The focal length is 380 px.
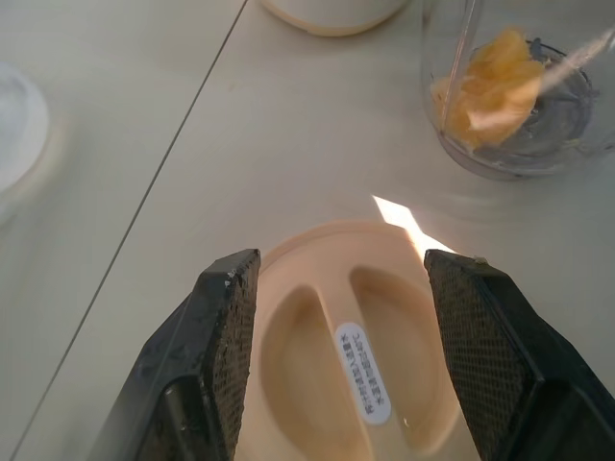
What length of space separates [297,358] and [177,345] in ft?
0.36

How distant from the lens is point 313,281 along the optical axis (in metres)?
0.16

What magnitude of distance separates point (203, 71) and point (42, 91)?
118 mm

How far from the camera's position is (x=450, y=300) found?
0.285 ft

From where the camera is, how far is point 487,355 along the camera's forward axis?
0.07 meters

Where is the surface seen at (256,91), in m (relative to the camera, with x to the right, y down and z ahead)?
(-0.033, -0.091, 0.245)

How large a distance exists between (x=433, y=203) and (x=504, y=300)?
14.3 centimetres

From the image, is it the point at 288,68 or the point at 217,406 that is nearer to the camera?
the point at 217,406

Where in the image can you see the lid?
(351,355)

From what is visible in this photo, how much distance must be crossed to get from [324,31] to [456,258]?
0.21m

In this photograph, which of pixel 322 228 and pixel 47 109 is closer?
pixel 322 228

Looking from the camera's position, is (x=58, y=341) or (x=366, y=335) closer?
(x=366, y=335)

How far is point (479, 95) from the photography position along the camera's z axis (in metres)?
0.17

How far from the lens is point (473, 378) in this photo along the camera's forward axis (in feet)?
0.25

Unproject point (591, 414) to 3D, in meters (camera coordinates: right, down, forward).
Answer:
(0.041, 0.027, 0.054)

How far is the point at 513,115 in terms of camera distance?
0.562 feet

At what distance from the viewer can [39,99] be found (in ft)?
0.86

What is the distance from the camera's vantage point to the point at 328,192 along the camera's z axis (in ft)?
0.70
